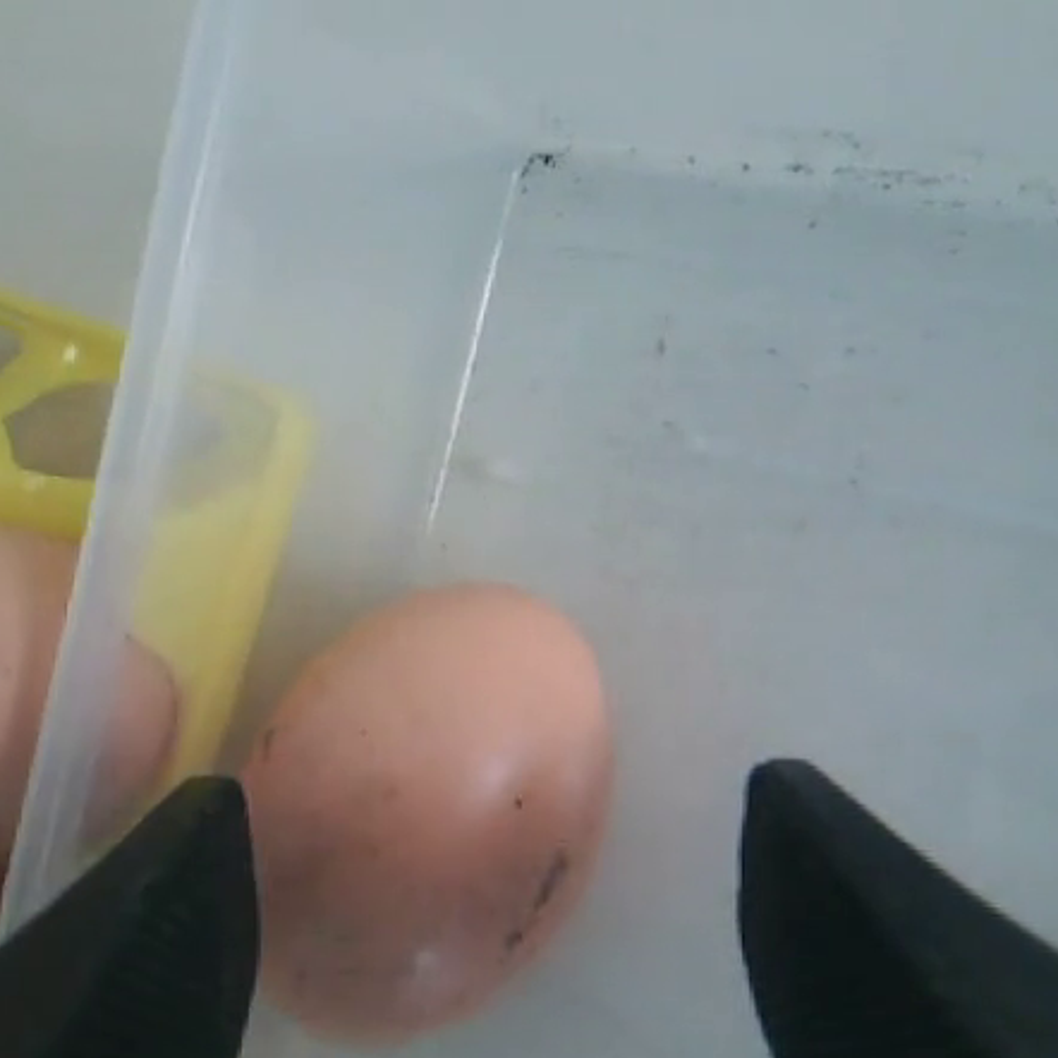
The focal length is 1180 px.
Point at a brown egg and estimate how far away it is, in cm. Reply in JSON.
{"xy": [427, 776], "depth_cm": 12.4}
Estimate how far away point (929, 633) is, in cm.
14.6
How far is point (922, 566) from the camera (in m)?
0.147
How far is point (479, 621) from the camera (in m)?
0.134
